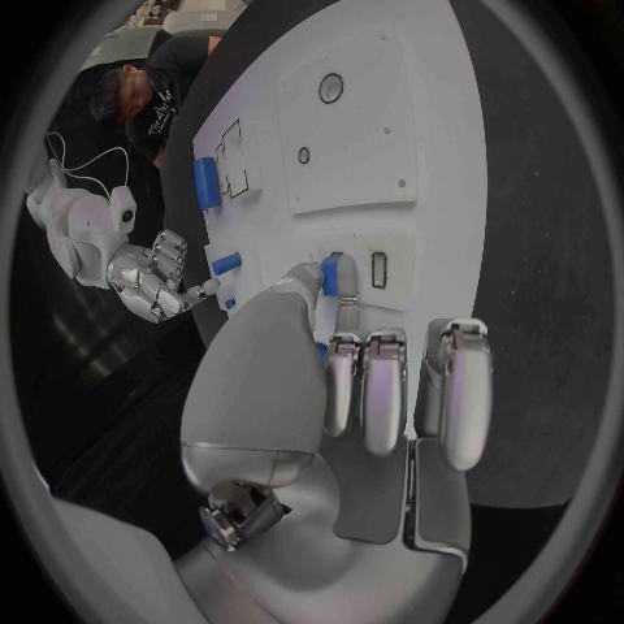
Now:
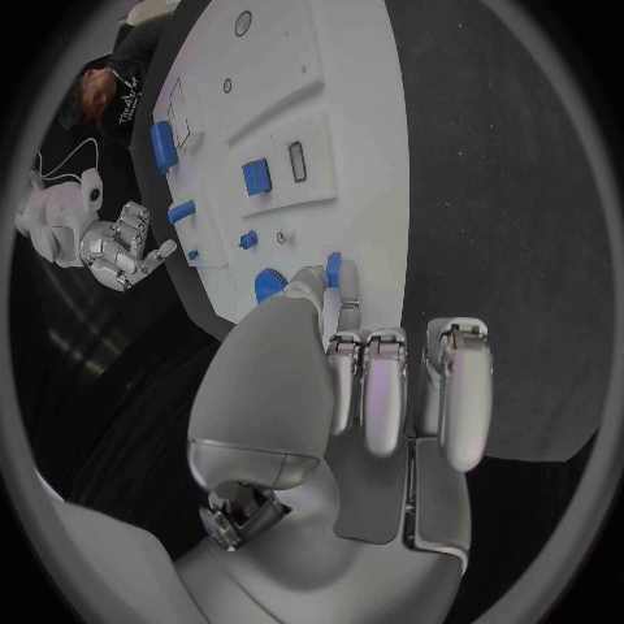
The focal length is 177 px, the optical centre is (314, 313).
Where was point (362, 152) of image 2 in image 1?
[438, 279]
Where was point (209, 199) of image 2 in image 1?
[260, 259]
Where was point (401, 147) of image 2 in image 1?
[471, 283]
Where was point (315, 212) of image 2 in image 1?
[383, 314]
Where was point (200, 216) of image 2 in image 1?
[246, 271]
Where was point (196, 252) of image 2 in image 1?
[234, 302]
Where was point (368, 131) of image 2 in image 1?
[447, 263]
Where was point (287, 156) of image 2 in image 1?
[369, 261]
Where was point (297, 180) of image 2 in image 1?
[374, 285]
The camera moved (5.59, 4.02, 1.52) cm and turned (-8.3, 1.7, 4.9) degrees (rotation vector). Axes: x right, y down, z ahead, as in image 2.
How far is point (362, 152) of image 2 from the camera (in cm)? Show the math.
In image 1: (438, 279)
Lens distortion: too large to triangulate
Depth ≈ 9.5 cm
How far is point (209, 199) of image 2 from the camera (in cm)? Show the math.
In image 1: (260, 259)
Lens distortion: too large to triangulate
Depth ≈ 19.2 cm
